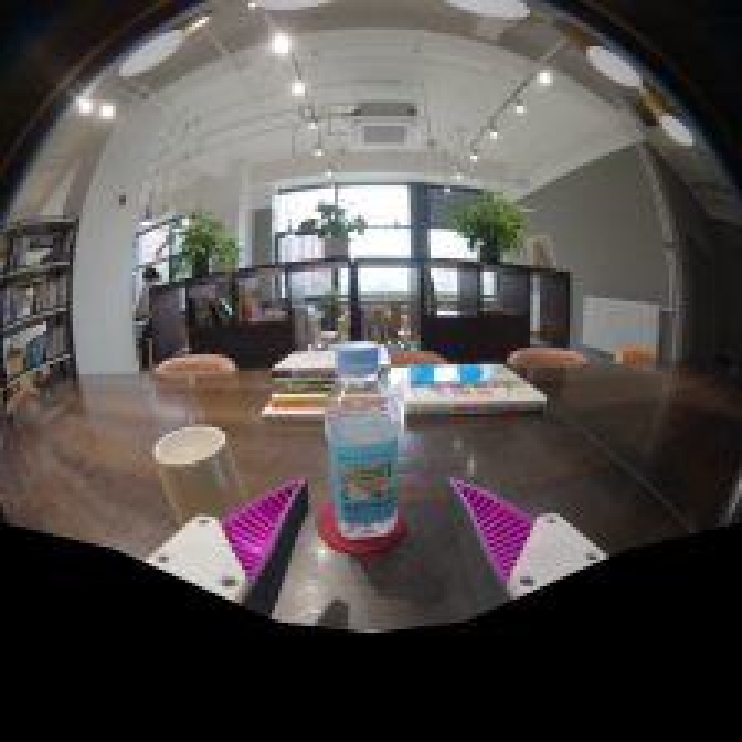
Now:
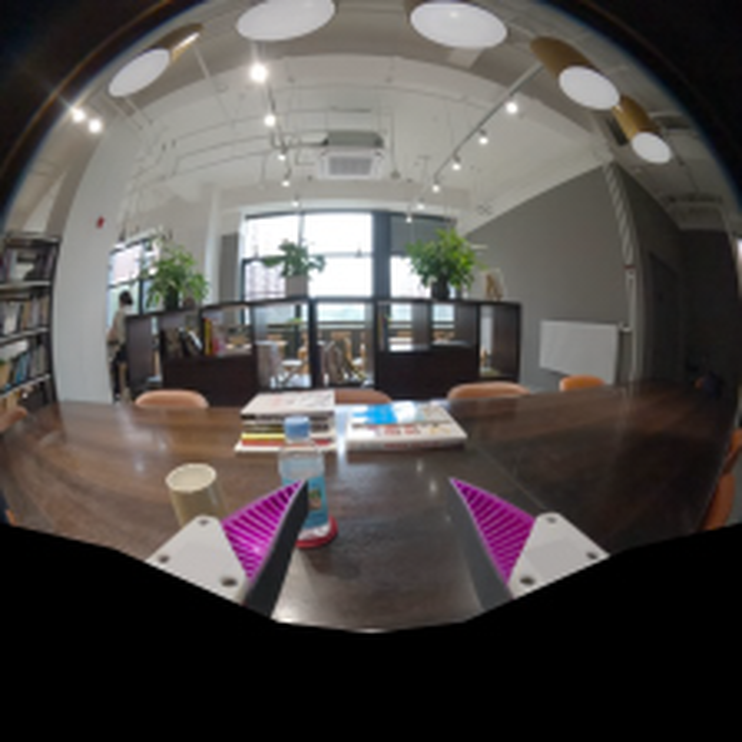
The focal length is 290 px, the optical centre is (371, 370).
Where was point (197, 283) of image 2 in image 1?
[228, 249]
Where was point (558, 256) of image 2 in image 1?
[599, 231]
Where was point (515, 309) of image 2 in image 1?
[564, 278]
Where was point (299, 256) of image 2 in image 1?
[338, 217]
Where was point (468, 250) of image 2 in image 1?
[516, 213]
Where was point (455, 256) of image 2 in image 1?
[502, 220]
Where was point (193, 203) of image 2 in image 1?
[222, 180]
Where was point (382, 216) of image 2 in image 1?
[419, 189]
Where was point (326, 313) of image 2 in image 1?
[366, 280]
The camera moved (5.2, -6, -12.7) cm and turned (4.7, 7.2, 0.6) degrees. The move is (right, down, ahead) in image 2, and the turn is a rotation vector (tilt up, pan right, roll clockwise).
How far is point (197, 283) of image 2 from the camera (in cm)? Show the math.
Match in image 1: (228, 249)
Lens distortion: too large to triangulate
Estimated depth ≈ 177.2 cm
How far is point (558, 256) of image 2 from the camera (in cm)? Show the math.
Match in image 1: (599, 231)
Lens distortion: too large to triangulate
Estimated depth ≈ 313.8 cm
